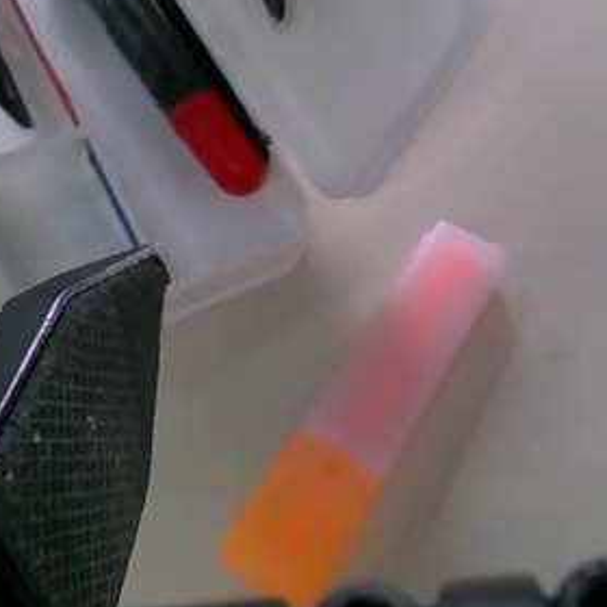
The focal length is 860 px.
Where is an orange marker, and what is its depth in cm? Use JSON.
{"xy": [300, 532], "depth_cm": 21.1}
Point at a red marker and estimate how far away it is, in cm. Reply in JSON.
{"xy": [202, 120], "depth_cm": 26.5}
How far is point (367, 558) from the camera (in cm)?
21.2
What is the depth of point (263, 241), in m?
0.255
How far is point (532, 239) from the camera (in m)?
0.272
